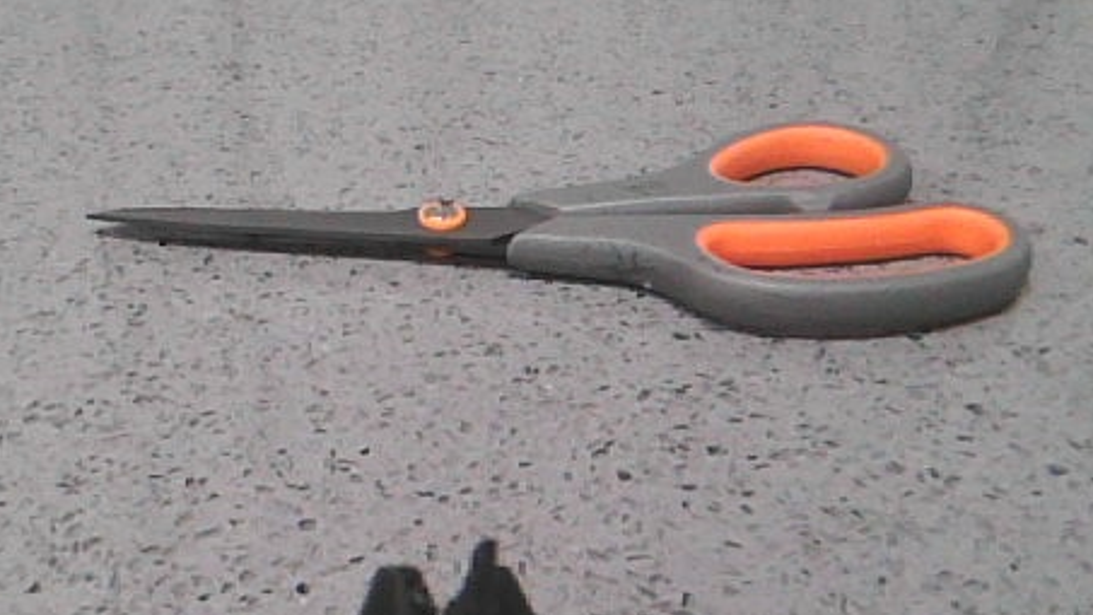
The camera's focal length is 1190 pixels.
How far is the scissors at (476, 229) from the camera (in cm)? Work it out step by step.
Physical span ≈ 19.4 cm
Edges: (117, 229), (1016, 229)
Span in pixels = 1016 − 117 = 899 px
Distance = focal length × physical span ÷ span in pixels = 1190 × 19.4 ÷ 899 = 25.7 cm
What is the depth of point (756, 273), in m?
0.233
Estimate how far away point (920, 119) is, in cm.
31.4
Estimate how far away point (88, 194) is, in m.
0.287
